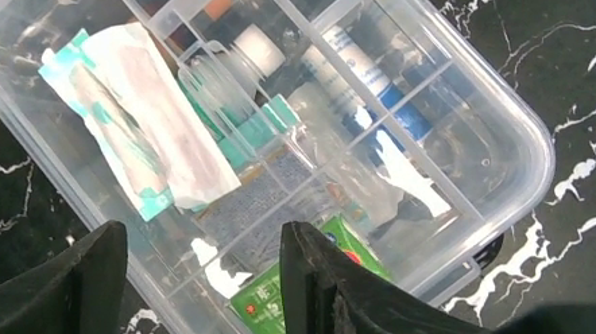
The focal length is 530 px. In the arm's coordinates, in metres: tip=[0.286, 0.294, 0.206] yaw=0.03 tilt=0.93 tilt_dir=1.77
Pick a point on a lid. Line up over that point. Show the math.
Lid: pixel (264, 57)
Going straight down, the gripper lands at: (243, 216)
Error right in the image ~ -0.002 m
Error up in the image ~ 0.085 m
Image right, in the arm's axes = (cos(yaw), sin(yaw)) = (cos(0.03), sin(0.03)) = (1.000, 0.030)
Image up, in the arm's axes = (-sin(yaw), cos(yaw)) = (-0.030, 1.000)
Move = error right * image right + error up * image up = -0.002 * (1.000, 0.030) + 0.085 * (-0.030, 1.000) = (-0.005, 0.085) m
Goal = tip + move = (0.286, 0.294) + (-0.005, 0.085) = (0.281, 0.379) m
Distance to move = sqrt((-0.005)**2 + 0.085**2) = 0.085 m
Lined up to begin with (within 0.02 m)? 0.085 >= 0.02, so no
